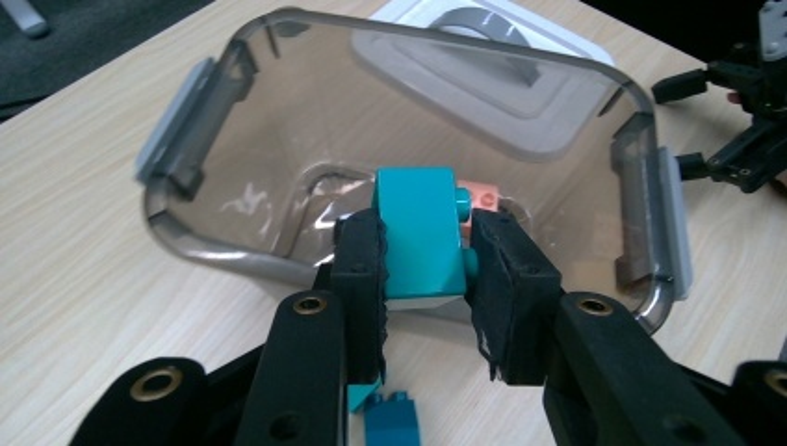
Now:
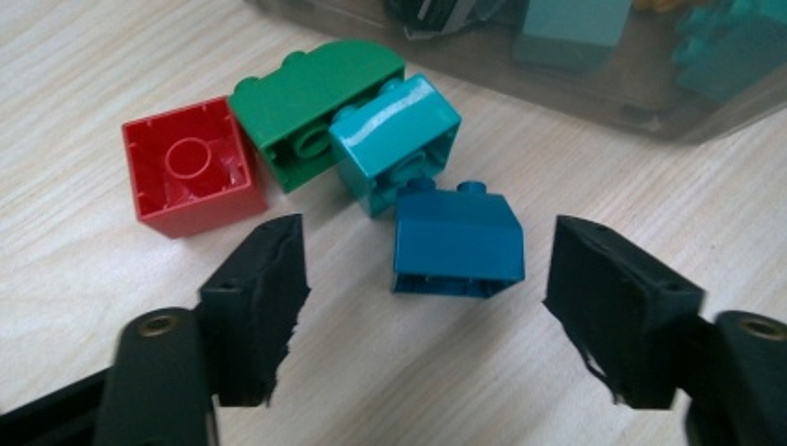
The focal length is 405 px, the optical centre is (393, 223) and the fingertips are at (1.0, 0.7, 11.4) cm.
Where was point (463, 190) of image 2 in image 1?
[394, 399]
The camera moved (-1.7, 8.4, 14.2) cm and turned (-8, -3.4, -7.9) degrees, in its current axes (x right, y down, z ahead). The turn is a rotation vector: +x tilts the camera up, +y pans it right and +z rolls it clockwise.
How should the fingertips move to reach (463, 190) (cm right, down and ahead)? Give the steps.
Match in image 1: (394, 399)
Lens distortion: small
With the camera's turn undone = (394, 399) rotated by (8, 3.4, 7.9) degrees = (398, 336)
Disparity in y = 336 - 190 = 146 px
Pixels from centre = 336 - 223 = 113 px
Depth = (focal length · move down - pixels from centre · move ahead) / disparity = (405 · 8.4 - 113 · 14.2) / 146 = (3402 - 1604.6) / 146 = 1797.4 / 146 = 12.3 cm
Right of the camera = (x - centre x) · depth / focal length = (463 - 393) · 12.3 / 405 = 2.1 cm
Down from the camera = (y - centre y) · depth / focal length = (190 - 223) · 12.3 / 405 = -1.0 cm
From the fingertips = (right, down, depth) - fingertips = (2.1, -1.0, 12.3) - (1.0, 0.7, 11.4) = (1.1, -1.7, 0.9) cm
Would closing now pinch that exact spot? maybe
